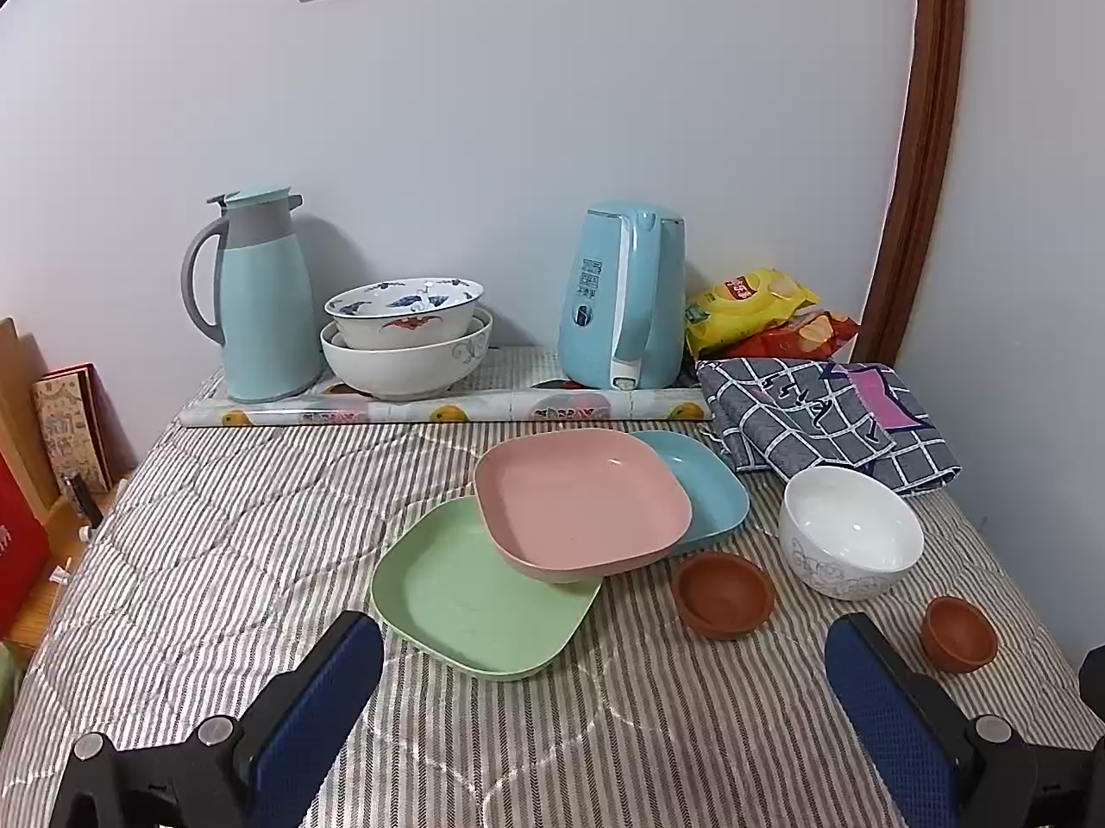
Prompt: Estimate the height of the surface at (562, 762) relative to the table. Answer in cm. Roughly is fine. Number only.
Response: 0

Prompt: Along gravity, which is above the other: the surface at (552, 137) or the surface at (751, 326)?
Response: surface at (552, 137)

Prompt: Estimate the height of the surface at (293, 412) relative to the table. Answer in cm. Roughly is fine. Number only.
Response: 2

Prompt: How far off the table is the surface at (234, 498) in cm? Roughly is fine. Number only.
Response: 0

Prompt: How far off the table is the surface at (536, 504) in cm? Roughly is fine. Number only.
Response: 3

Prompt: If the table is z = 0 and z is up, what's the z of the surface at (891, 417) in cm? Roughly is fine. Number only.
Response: 5

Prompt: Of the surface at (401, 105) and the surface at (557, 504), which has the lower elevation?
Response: surface at (557, 504)

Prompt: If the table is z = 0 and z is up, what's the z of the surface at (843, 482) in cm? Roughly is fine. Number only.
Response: 5

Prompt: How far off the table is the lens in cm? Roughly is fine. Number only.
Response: 29

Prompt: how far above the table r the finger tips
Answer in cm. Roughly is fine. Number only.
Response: 19

